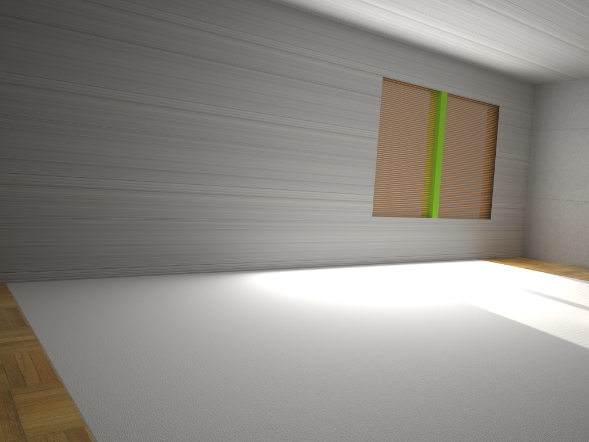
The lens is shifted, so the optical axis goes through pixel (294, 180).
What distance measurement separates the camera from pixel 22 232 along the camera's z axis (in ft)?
14.8

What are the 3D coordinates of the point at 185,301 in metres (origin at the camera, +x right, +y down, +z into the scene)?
(-0.92, 1.03, 4.31)

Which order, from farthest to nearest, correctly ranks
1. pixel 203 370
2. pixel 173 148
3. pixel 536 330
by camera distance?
1. pixel 173 148
2. pixel 536 330
3. pixel 203 370

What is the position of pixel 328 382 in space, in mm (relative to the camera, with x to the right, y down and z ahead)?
(186, 1115, 2806)

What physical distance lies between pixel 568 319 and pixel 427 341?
1875 mm

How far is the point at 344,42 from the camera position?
21.5 feet

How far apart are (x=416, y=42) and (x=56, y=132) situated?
4861mm

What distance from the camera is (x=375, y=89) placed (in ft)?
22.7

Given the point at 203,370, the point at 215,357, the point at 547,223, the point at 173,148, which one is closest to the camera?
the point at 203,370

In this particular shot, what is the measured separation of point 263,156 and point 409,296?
2248mm

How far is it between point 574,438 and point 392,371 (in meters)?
0.99

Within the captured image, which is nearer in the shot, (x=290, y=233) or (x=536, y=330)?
(x=536, y=330)

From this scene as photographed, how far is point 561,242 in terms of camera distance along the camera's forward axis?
28.6 ft

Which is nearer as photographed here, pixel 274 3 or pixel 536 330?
pixel 536 330

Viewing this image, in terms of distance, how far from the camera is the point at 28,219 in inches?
178

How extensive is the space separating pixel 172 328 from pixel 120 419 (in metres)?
1.34

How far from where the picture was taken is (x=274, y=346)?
3.33 m

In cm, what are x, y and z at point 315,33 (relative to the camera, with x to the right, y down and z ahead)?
(26, -181, 629)

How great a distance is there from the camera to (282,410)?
2.43 meters

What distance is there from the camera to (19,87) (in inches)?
175

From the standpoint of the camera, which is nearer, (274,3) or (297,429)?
(297,429)

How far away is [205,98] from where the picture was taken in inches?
215

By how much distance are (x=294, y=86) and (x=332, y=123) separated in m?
0.74
